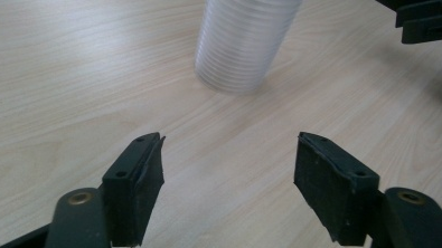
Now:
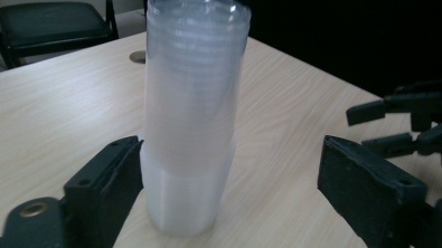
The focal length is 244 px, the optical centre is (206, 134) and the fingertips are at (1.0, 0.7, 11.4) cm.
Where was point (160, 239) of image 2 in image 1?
[206, 91]
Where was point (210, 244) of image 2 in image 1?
[255, 104]
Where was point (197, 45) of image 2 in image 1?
out of view
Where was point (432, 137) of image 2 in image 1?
out of view
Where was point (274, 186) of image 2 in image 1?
[319, 76]
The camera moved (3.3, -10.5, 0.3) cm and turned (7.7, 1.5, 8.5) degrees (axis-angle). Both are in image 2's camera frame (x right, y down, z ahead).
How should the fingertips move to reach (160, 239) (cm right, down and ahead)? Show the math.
Match in image 1: (206, 91)
Lens distortion: small
Corrected for the turn = (206, 91) rotated by (-7.7, -1.5, -8.5) degrees = (196, 125)
Shift in y = 125 - 239 = -114 px
Pixels from centre = 125 - 134 = -9 px
Depth = (focal length · move down - pixels from centre · move ahead) / shift = (244 · (-10.5) - (-9) · 0.3) / (-114) = (-2562 - (-2.7)) / (-114) = -2559.3 / (-114) = 22.5 cm
Right of the camera = (x - centre x) · depth / focal length = (160 - 206) · 22.5 / 244 = -4.2 cm
Down from the camera = (y - centre y) · depth / focal length = (239 - 134) · 22.5 / 244 = 9.7 cm
Offset = (right, down, depth) - fingertips = (-4.2, 9.7, 22.5) - (1.0, 0.7, 11.4) = (-5.2, 9.0, 11.1) cm
Between the fingers? no
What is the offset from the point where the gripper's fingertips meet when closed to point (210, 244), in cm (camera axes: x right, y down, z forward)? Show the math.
Match in image 1: (255, 104)
Lens distortion: small
Corrected for the turn = (255, 104) rotated by (-7.7, -1.5, -8.5) degrees = (245, 131)
Shift in y = 131 - 244 = -113 px
Pixels from centre = 131 - 134 = -3 px
Depth = (focal length · move down - pixels from centre · move ahead) / shift = (244 · (-10.5) - (-3) · 0.3) / (-113) = (-2562 - (-0.9)) / (-113) = -2561.1 / (-113) = 22.7 cm
Right of the camera = (x - centre x) · depth / focal length = (210 - 206) · 22.7 / 244 = 0.4 cm
Down from the camera = (y - centre y) · depth / focal length = (244 - 134) · 22.7 / 244 = 10.2 cm
Offset = (right, down, depth) - fingertips = (0.4, 10.2, 22.7) - (1.0, 0.7, 11.4) = (-0.6, 9.5, 11.3) cm
Between the fingers? no
